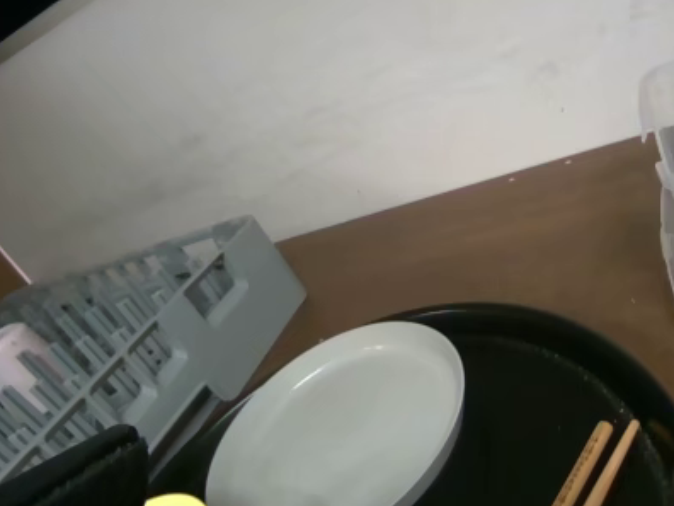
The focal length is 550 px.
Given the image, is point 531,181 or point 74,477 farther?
point 531,181

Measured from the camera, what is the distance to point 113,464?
90 millimetres

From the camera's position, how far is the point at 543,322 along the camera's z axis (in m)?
0.344

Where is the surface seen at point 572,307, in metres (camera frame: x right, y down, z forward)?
(0.166, 0.038, 0.372)

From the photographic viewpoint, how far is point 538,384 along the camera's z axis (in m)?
0.323

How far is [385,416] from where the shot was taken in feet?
1.215

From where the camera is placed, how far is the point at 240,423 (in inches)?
16.79

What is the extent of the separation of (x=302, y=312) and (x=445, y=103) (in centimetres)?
27.2

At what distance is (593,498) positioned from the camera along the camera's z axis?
0.243 m

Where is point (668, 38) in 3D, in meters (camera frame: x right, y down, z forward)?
(0.308, -0.201, 0.478)

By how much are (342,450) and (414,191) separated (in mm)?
379

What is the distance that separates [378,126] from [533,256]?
269 millimetres

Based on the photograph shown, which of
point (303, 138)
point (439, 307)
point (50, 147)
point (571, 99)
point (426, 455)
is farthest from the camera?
point (50, 147)

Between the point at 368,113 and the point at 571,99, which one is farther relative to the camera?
the point at 368,113

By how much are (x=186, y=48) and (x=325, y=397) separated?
18.30 inches

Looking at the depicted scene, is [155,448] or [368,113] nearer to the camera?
[155,448]

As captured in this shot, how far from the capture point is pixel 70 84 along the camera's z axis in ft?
2.540

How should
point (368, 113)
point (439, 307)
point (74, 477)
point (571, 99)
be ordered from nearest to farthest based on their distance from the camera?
point (74, 477) < point (439, 307) < point (571, 99) < point (368, 113)

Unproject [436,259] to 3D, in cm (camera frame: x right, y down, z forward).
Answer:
(9.8, 0.6, 52.8)

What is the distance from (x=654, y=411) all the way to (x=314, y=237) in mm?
536

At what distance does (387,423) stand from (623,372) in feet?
0.510

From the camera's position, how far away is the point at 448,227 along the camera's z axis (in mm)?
576

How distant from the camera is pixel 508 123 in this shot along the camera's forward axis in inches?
22.86
